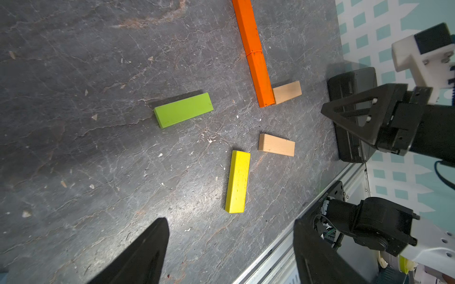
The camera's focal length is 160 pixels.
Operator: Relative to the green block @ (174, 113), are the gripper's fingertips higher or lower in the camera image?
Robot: Lower
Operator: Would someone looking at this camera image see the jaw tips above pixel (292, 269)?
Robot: Yes
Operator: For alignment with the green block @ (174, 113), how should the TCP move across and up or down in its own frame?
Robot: Left: 68 millimeters; up: 24 millimeters
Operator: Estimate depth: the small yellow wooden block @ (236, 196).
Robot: About 245 millimeters
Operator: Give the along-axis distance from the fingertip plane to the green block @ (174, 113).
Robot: About 128 millimeters
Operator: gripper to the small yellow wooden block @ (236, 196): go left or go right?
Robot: Right
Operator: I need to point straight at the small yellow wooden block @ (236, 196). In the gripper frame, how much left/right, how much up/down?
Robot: Right: 11 millimeters; down: 98 millimeters
